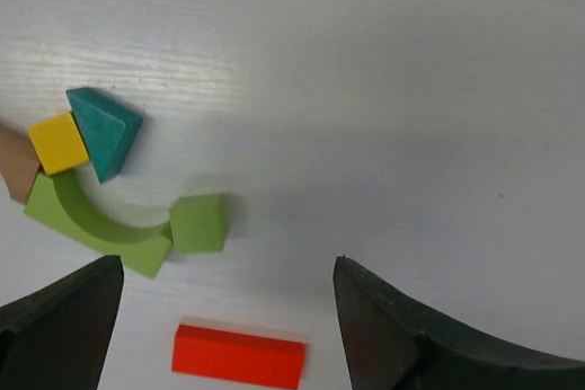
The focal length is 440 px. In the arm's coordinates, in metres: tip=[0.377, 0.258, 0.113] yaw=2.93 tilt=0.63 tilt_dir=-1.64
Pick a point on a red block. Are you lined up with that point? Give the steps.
Red block: pixel (214, 354)
Where the gripper would land if it went straight down: (251, 204)
Error right in the picture ≈ -0.019 m
Error up in the picture ≈ -0.086 m
Picture right, in the arm's axes = (cos(yaw), sin(yaw)) = (cos(2.93), sin(2.93)) = (-0.978, 0.210)
Picture up, in the arm's axes = (-sin(yaw), cos(yaw)) = (-0.210, -0.978)
Move = error right · picture right + error up · picture up = -0.019 · (-0.978, 0.210) + (-0.086) · (-0.210, -0.978) = (0.037, 0.080) m
New position = tip + move = (0.377, 0.258) + (0.037, 0.080) = (0.414, 0.338) m
Distance to move = √(0.037² + 0.080²) = 0.088 m
Lined up (within 0.02 m)? 0.088 ≥ 0.02, so no
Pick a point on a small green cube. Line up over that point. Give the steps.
Small green cube: pixel (200, 220)
Where the gripper would land if it went straight down: (251, 204)
Error right in the picture ≈ -0.023 m
Error up in the picture ≈ -0.002 m
Picture right, in the arm's axes = (cos(yaw), sin(yaw)) = (cos(2.93), sin(2.93)) = (-0.978, 0.210)
Picture up, in the arm's axes = (-sin(yaw), cos(yaw)) = (-0.210, -0.978)
Move = error right · picture right + error up · picture up = -0.023 · (-0.978, 0.210) + (-0.002) · (-0.210, -0.978) = (0.023, -0.003) m
New position = tip + move = (0.377, 0.258) + (0.023, -0.003) = (0.400, 0.255) m
Distance to move = √(0.023² + (-0.003)²) = 0.023 m
Lined up before the move (within 0.02 m)? 0.023 ≥ 0.02, so no
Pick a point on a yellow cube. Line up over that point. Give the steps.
Yellow cube: pixel (56, 138)
Where the gripper would land if it went straight down: (251, 204)
Error right in the picture ≈ -0.091 m
Error up in the picture ≈ 0.038 m
Picture right, in the arm's axes = (cos(yaw), sin(yaw)) = (cos(2.93), sin(2.93)) = (-0.978, 0.210)
Picture up, in the arm's axes = (-sin(yaw), cos(yaw)) = (-0.210, -0.978)
Move = error right · picture right + error up · picture up = -0.091 · (-0.978, 0.210) + 0.038 · (-0.210, -0.978) = (0.081, -0.056) m
New position = tip + move = (0.377, 0.258) + (0.081, -0.056) = (0.458, 0.202) m
Distance to move = √(0.081² + (-0.056)²) = 0.098 m
Lined up before the move (within 0.02 m)? 0.098 ≥ 0.02, so no
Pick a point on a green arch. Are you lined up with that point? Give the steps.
Green arch: pixel (59, 203)
Where the gripper would land if it went straight down: (251, 204)
Error right in the picture ≈ -0.094 m
Error up in the picture ≈ 0.005 m
Picture right, in the arm's axes = (cos(yaw), sin(yaw)) = (cos(2.93), sin(2.93)) = (-0.978, 0.210)
Picture up, in the arm's axes = (-sin(yaw), cos(yaw)) = (-0.210, -0.978)
Move = error right · picture right + error up · picture up = -0.094 · (-0.978, 0.210) + 0.005 · (-0.210, -0.978) = (0.091, -0.025) m
New position = tip + move = (0.377, 0.258) + (0.091, -0.025) = (0.468, 0.233) m
Distance to move = √(0.091² + (-0.025)²) = 0.094 m
Lined up (within 0.02 m)? 0.094 ≥ 0.02, so no
